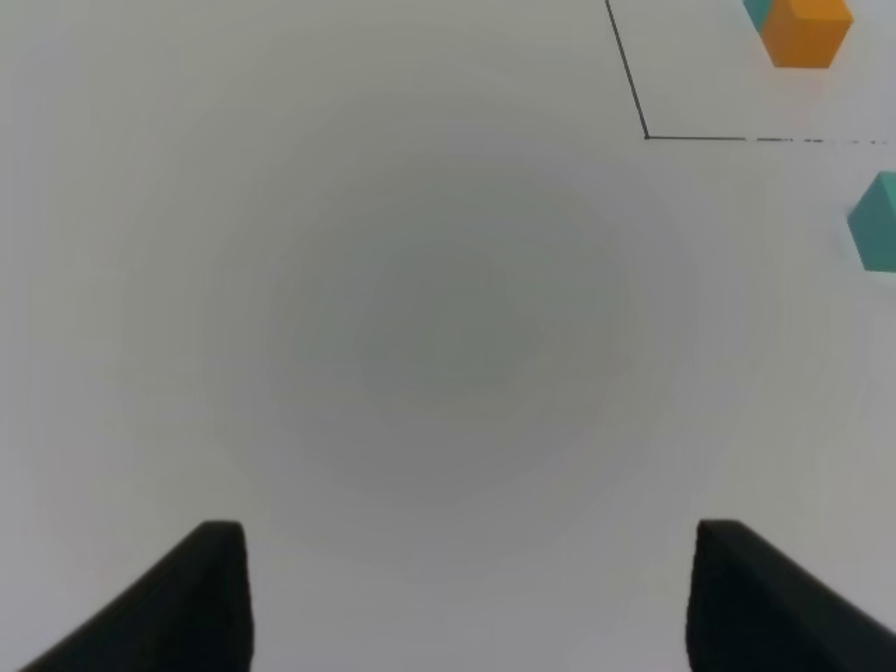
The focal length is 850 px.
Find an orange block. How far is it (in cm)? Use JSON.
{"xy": [804, 31], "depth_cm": 48.2}
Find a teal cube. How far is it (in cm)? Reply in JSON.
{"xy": [872, 220], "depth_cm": 41.3}
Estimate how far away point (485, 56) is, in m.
0.49
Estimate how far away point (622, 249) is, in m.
0.41
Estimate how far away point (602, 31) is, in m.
0.51
